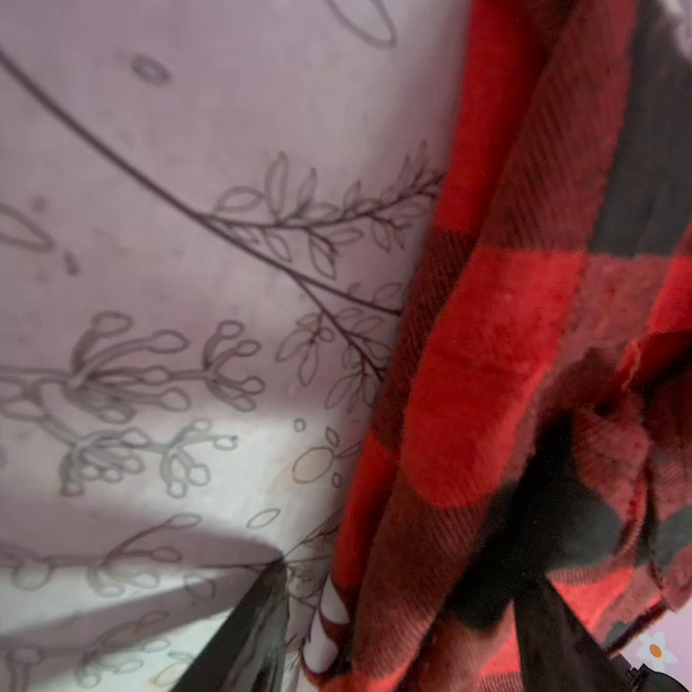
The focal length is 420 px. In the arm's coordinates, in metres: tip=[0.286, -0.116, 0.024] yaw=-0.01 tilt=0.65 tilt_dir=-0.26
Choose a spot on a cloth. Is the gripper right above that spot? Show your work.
Cloth: pixel (649, 324)
Going straight down, the gripper lands at: (403, 580)
Error right in the image ≈ 0.053 m
Error up in the image ≈ 0.050 m
Image right, in the arm's axes = (cos(yaw), sin(yaw)) = (cos(-0.01), sin(-0.01)) = (1.000, -0.010)
Image up, in the arm's axes = (-sin(yaw), cos(yaw)) = (0.010, 1.000)
Move = error right × image right + error up × image up = 0.053 × (1.000, -0.010) + 0.050 × (0.010, 1.000) = (0.053, 0.049) m
Target = tip + move = (0.286, -0.116) + (0.053, 0.049) = (0.339, -0.067) m
Length of the move = √(0.053² + 0.049²) = 0.072 m
Lined up (within 0.02 m)? 0.072 ≥ 0.02, so no
